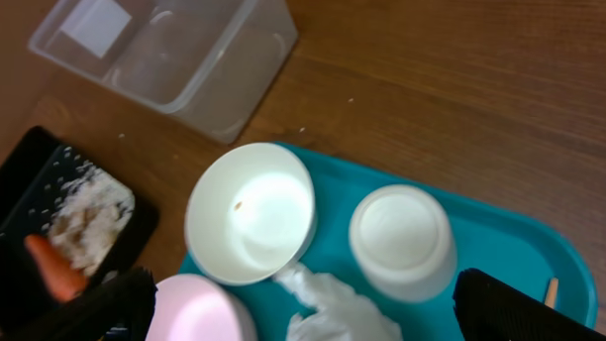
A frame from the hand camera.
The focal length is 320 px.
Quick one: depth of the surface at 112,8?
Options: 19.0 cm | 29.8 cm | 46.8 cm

46.8 cm

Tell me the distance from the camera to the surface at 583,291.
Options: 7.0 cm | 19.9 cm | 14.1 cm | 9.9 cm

19.9 cm

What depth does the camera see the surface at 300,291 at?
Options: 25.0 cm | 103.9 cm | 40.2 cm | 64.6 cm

25.0 cm

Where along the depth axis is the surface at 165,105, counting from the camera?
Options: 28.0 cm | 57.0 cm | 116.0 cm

28.0 cm

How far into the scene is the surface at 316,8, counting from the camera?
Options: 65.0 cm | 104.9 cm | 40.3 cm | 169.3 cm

40.3 cm

